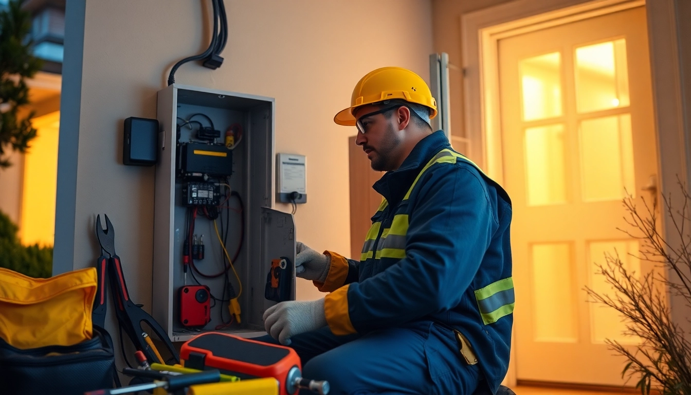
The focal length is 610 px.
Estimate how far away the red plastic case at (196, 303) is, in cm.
260.7
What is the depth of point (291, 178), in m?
3.111
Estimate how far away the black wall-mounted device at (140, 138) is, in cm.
251.0
